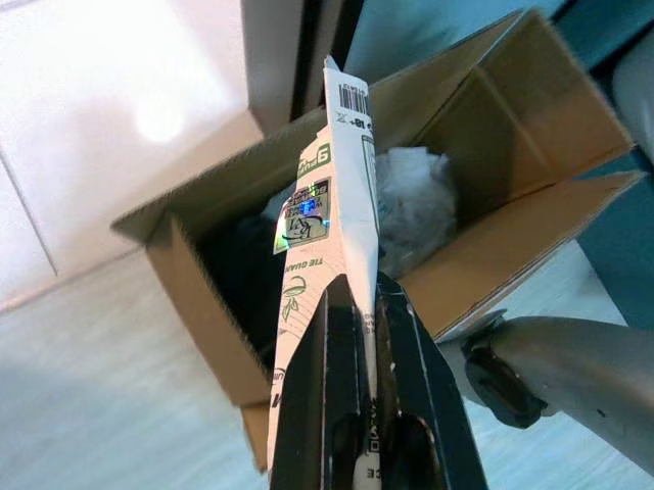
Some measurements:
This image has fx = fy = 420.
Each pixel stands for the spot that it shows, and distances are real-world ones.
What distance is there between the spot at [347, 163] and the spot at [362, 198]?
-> 1.2 cm
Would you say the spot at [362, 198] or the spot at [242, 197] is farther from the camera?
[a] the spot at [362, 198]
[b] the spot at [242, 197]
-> b
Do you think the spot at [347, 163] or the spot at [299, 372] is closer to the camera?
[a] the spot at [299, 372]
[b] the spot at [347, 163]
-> a
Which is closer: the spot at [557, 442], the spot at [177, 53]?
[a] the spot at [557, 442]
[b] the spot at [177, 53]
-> a
